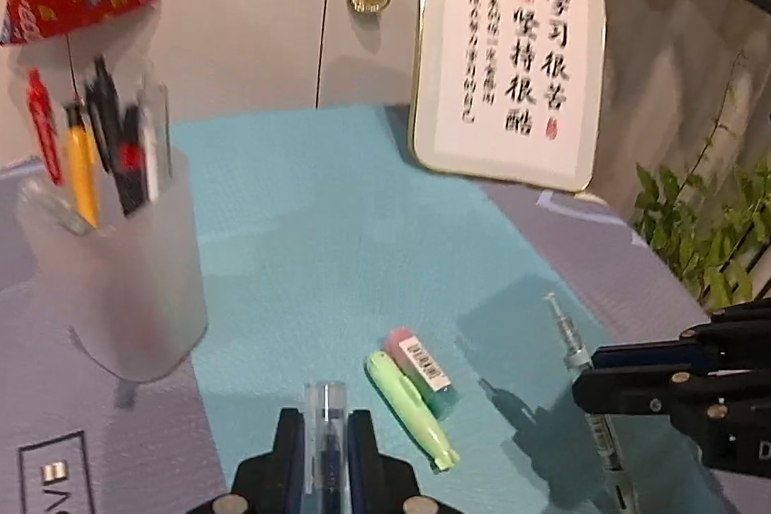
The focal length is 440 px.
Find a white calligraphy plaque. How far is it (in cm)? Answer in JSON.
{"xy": [511, 18], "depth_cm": 29.8}
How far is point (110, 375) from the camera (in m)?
0.204
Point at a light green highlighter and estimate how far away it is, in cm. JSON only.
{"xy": [397, 390], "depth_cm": 20.2}
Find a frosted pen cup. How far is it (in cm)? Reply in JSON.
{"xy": [125, 284], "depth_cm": 15.8}
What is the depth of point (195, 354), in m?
0.219
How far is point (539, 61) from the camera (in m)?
0.315
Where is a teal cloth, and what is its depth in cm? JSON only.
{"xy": [329, 242], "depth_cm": 28.4}
